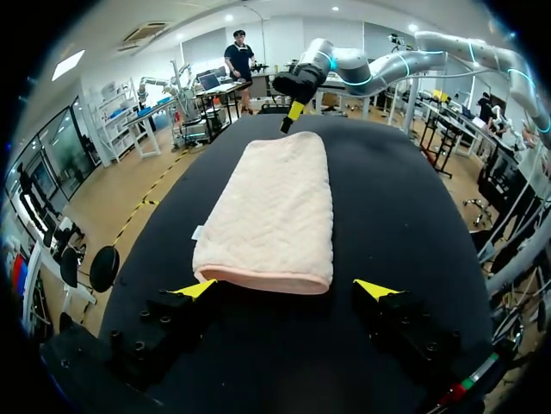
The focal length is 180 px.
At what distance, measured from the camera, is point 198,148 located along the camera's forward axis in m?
2.09

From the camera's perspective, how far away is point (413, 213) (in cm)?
27.6

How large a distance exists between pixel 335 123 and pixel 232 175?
432 mm

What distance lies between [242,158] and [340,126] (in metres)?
0.37

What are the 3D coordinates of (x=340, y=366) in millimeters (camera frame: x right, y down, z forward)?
(61, 162, 136)

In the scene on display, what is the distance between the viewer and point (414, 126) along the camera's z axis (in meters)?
2.53

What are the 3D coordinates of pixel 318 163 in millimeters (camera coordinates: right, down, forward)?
(66, -92, 322)

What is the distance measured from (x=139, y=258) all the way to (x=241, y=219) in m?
0.20

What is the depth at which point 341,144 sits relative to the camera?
452mm

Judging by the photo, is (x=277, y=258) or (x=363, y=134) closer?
(x=277, y=258)

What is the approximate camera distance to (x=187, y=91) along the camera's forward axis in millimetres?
1954

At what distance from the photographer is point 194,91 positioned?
6.754ft

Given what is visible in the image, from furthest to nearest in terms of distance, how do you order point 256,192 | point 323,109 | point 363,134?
point 323,109 → point 363,134 → point 256,192

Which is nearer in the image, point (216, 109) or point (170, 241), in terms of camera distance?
point (170, 241)

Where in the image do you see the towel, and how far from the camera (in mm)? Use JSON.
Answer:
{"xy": [271, 207], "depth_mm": 269}

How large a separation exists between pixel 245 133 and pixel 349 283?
0.52 m

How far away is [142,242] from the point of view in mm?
260

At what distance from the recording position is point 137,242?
0.855 ft
